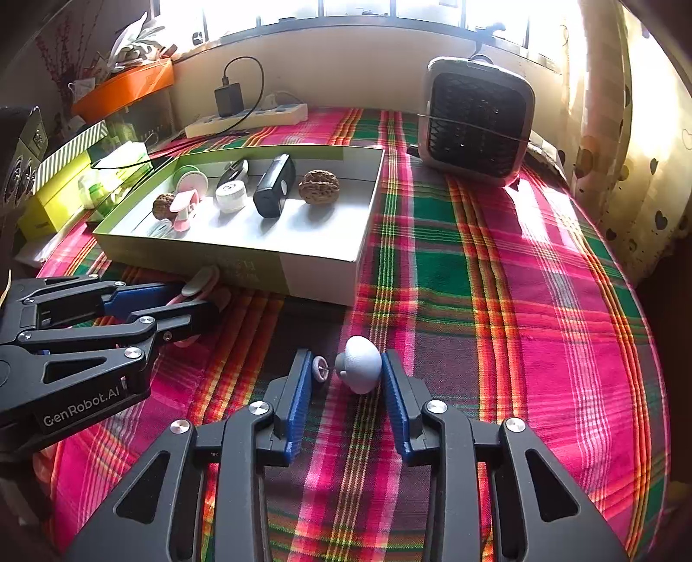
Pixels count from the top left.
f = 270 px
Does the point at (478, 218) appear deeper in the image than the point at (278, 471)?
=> yes
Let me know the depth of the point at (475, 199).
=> 22 centimetres
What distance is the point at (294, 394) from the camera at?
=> 8 centimetres
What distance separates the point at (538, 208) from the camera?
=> 22 centimetres
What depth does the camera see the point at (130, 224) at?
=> 20 centimetres
